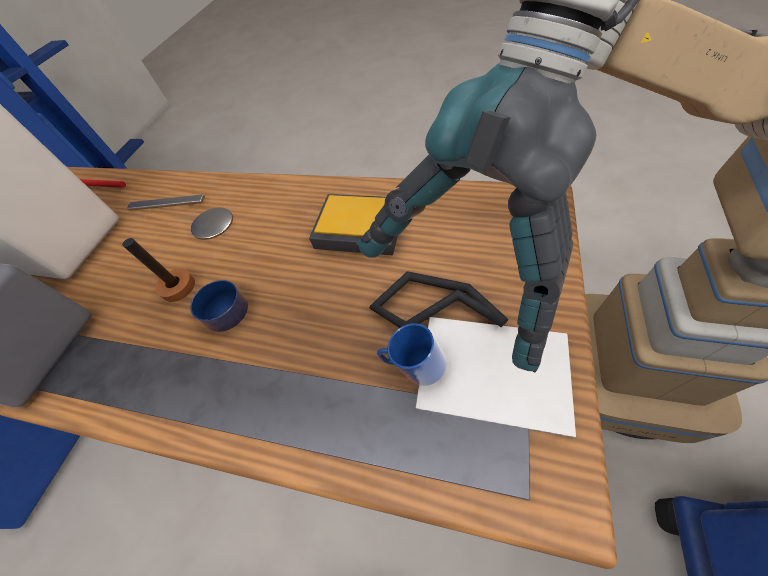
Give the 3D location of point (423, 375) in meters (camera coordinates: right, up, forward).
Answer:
(0.072, -0.159, 0.624)

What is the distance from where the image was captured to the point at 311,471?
0.620 meters

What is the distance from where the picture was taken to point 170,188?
116.0 centimetres

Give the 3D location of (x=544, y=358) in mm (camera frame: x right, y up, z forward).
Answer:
(315, -138, 672)

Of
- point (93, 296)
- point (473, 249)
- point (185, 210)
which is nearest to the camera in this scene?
point (473, 249)

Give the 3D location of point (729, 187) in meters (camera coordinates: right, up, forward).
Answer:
(0.729, 0.212, 0.723)

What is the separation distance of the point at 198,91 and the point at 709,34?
4.113m

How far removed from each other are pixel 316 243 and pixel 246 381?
375 mm

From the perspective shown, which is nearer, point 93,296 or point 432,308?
point 432,308

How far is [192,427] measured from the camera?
0.693 meters

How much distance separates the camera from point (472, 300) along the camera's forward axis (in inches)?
29.17

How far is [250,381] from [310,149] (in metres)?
2.302

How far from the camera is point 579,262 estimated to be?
2.610 feet

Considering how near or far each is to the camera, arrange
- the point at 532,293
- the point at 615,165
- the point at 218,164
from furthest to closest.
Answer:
the point at 218,164 → the point at 615,165 → the point at 532,293

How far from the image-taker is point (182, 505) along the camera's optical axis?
1370 mm

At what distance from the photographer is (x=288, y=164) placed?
2.559 m

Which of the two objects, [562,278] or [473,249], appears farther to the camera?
[473,249]

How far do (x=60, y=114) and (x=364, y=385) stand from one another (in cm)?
271.7

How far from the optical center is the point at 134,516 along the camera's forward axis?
137.0 centimetres

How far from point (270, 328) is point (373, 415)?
321 millimetres

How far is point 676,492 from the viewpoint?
1.196 m

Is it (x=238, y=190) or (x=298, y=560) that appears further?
(x=298, y=560)

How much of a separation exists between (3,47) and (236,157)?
4.103ft
